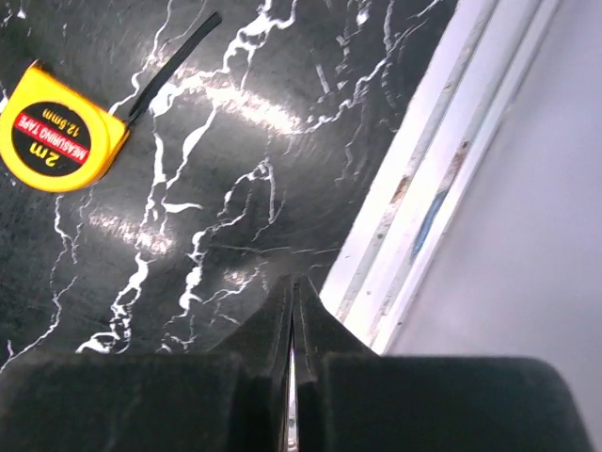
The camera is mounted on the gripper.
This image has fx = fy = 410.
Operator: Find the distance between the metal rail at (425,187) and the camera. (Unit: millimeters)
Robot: Close to 295 millimeters.
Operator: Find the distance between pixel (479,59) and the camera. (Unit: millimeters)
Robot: Close to 282 millimeters.
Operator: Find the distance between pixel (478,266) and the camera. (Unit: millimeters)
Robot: Close to 289 millimeters.
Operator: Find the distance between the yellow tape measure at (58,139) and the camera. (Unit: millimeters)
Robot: Close to 218 millimeters.
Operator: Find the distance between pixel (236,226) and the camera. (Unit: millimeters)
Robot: Close to 262 millimeters.
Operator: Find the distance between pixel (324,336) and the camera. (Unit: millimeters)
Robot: Close to 88 millimeters.
